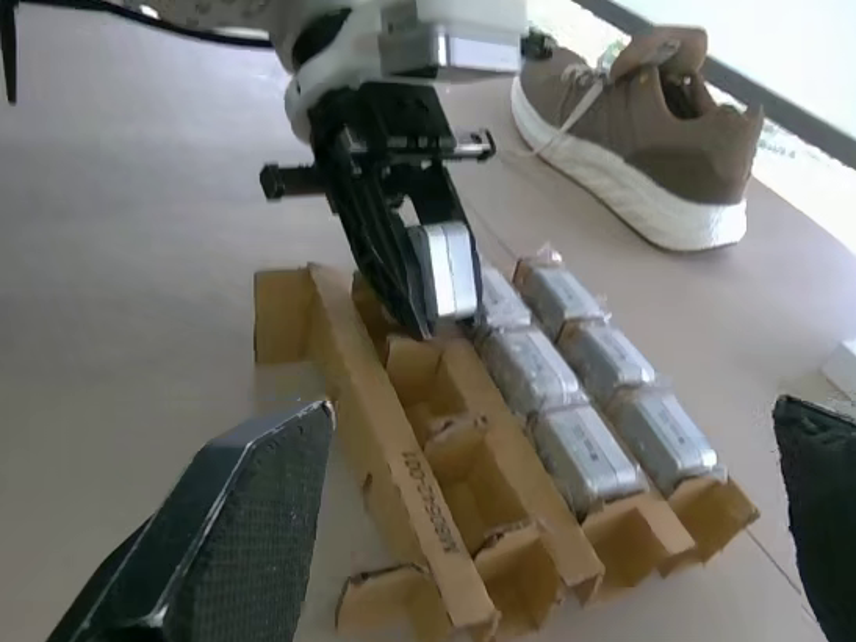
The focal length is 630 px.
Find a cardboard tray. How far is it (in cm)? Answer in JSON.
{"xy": [485, 539], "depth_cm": 20.2}
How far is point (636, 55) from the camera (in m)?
0.452
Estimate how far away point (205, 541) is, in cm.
6.2
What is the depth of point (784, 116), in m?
0.781
